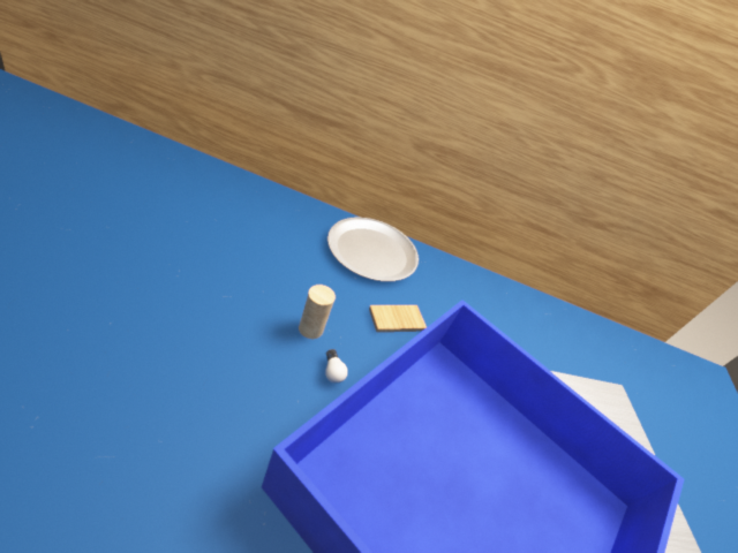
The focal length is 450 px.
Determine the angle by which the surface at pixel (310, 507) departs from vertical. 0 deg
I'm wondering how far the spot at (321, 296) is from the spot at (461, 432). 0.206 m
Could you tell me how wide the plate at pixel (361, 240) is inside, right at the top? 0.130 m
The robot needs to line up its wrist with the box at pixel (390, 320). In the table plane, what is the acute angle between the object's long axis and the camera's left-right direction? 15 deg
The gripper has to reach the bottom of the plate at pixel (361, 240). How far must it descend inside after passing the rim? 0.008 m
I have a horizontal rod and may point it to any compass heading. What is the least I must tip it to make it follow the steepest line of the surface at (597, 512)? 0 deg
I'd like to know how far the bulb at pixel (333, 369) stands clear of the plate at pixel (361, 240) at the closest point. 0.134 m
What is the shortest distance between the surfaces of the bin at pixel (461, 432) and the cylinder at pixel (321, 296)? 0.088 m
